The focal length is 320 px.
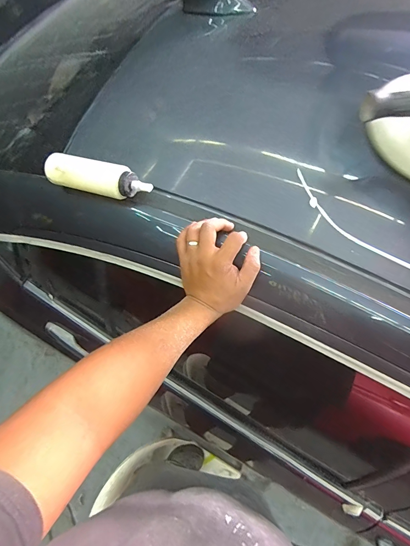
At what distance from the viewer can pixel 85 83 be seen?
2.345 ft

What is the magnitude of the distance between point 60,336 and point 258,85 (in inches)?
31.68

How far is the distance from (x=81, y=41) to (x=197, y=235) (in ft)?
2.41

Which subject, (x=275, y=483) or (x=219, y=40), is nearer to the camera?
(x=219, y=40)

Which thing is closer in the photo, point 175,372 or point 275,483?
point 175,372

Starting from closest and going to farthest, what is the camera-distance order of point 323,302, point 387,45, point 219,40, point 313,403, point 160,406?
1. point 387,45
2. point 219,40
3. point 323,302
4. point 313,403
5. point 160,406

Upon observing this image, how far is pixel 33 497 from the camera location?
250 mm

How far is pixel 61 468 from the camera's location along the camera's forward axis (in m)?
0.28

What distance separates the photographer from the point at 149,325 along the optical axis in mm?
437

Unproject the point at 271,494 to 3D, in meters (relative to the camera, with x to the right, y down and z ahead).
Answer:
(0.333, 1.104, 1.608)

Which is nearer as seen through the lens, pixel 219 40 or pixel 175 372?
pixel 219 40

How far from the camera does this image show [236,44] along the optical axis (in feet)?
2.10

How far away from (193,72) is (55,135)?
31.0 cm

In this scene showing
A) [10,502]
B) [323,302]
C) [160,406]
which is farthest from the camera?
[160,406]

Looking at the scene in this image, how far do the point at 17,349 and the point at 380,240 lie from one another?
210.9cm

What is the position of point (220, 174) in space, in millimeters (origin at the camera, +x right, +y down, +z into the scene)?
(25, -165, 529)

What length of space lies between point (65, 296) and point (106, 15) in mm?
782

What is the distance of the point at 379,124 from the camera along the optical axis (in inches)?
20.15

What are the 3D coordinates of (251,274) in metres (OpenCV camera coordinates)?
(0.067, 0.002, 0.455)

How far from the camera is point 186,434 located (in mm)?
1706

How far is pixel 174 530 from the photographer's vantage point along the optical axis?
316mm

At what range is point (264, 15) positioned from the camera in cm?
68.4

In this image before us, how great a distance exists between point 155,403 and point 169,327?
83.8 centimetres
